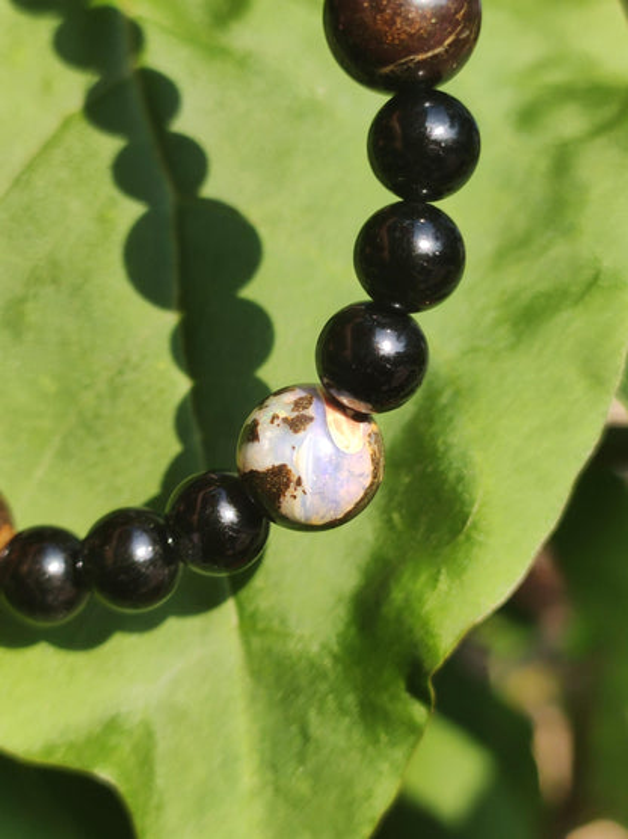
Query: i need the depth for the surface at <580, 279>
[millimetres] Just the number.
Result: 137
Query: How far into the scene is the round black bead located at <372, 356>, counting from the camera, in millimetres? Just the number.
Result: 130
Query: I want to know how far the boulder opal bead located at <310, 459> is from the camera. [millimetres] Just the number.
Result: 131
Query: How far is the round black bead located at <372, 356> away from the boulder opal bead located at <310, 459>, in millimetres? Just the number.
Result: 9
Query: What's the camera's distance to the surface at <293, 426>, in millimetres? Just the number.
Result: 131
